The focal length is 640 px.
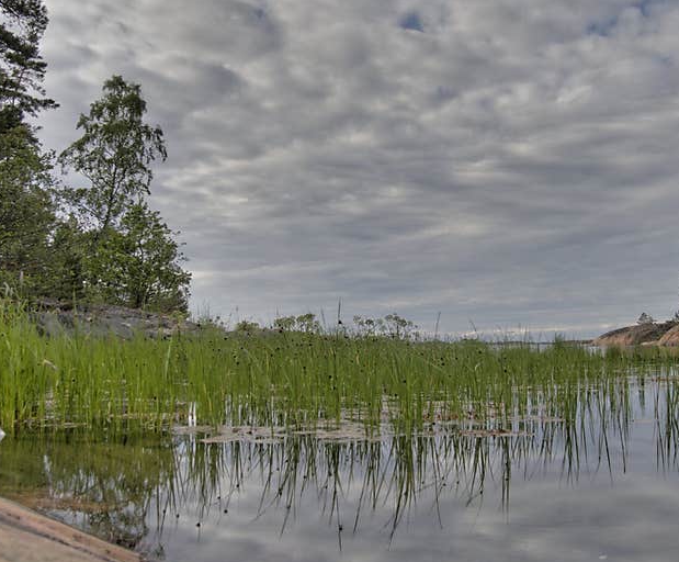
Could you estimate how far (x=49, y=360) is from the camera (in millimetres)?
6951

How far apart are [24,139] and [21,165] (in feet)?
14.1

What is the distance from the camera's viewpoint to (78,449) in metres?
5.48

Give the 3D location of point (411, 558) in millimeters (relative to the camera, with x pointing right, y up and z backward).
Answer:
(341, -1295, -2984)

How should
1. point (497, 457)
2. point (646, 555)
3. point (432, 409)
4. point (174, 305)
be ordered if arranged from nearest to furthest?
point (646, 555) < point (497, 457) < point (432, 409) < point (174, 305)

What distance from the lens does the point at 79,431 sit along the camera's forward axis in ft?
20.9

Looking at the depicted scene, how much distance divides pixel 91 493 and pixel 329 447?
6.53 ft

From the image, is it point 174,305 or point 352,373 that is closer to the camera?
point 352,373

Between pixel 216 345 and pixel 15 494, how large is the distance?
17.2ft

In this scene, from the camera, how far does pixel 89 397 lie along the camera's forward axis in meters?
6.52

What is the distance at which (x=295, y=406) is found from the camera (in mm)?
6354

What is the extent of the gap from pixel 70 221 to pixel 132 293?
3802mm

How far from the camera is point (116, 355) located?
7374mm

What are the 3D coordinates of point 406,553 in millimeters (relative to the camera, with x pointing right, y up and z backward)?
(322, -1298, -3040)

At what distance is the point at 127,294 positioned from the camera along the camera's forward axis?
25.1 meters

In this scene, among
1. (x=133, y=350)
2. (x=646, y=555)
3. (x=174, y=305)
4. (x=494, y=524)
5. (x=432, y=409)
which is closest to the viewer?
(x=646, y=555)

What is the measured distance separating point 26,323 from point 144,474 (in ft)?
12.1

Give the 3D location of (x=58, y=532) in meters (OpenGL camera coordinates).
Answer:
(-1.09, -0.99, -2.59)

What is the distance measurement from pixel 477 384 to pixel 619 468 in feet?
8.24

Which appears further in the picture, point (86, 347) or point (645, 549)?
point (86, 347)

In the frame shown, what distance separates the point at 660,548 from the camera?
2995 millimetres

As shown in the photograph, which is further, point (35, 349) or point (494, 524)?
point (35, 349)

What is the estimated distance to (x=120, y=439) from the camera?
6014 millimetres
